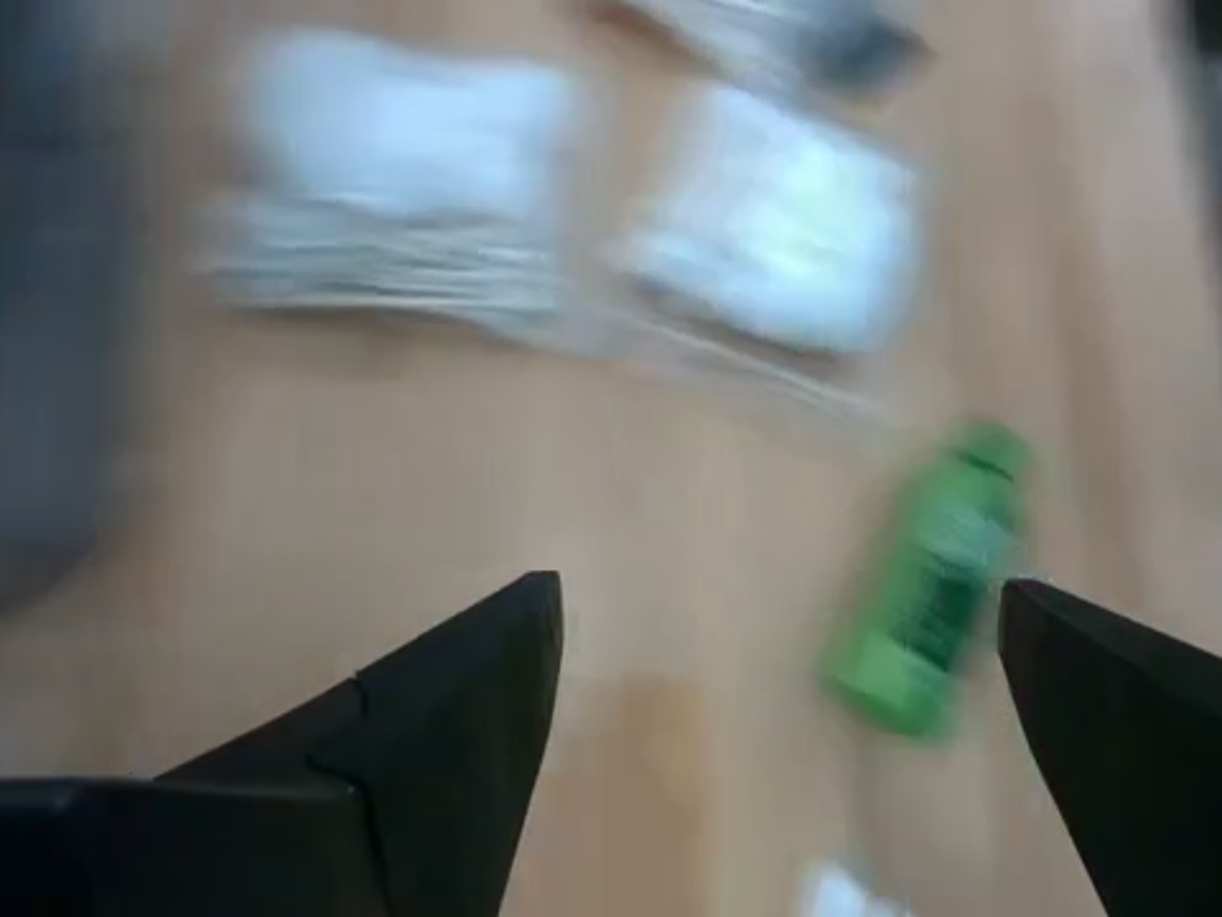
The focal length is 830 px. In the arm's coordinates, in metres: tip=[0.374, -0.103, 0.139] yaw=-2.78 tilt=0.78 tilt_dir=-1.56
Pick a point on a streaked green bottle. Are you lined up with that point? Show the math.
Streaked green bottle: at (930, 584)
Going straight down, the gripper lands at: (599, 699)
Offset right in the image ≈ 0.087 m
Offset up in the image ≈ 0.030 m
Image right, in the arm's axes = (cos(yaw), sin(yaw)) = (cos(-2.78), sin(-2.78)) = (-0.935, -0.354)
Image up, in the arm's axes = (-sin(yaw), cos(yaw)) = (0.354, -0.935)
Move = offset right × image right + offset up × image up = 0.087 × (-0.935, -0.354) + 0.030 × (0.354, -0.935) = (-0.071, -0.059) m
New position = tip + move = (0.374, -0.103) + (-0.071, -0.059) = (0.303, -0.162) m
Length of the move = √((-0.071)² + (-0.059)²) = 0.092 m
Lined up (within 0.02 m)? 0.092 ≥ 0.02, so no
